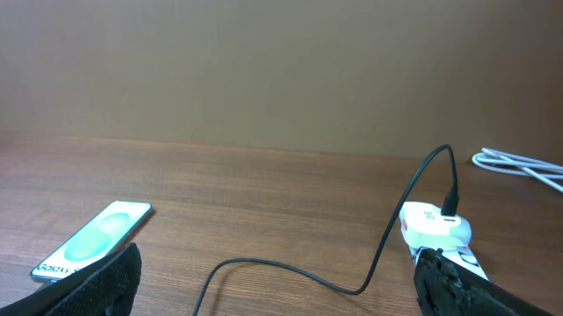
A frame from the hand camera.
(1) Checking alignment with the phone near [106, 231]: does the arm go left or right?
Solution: Left.
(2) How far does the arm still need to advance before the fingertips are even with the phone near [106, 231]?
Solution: About 22.7cm.
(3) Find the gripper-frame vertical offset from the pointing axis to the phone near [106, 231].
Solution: Down: 17.4cm.
